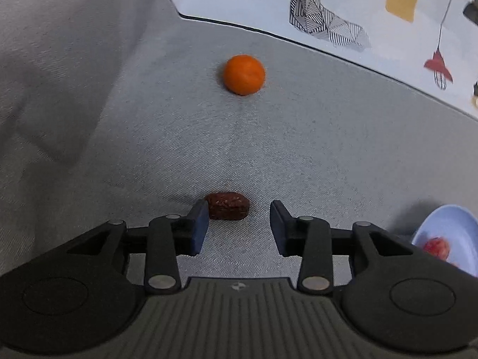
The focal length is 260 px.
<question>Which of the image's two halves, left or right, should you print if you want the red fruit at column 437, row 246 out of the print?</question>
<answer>left</answer>
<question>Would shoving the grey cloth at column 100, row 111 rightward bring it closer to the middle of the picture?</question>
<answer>yes</answer>
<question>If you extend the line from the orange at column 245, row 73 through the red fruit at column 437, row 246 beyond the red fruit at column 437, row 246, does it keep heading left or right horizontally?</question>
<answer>right</answer>
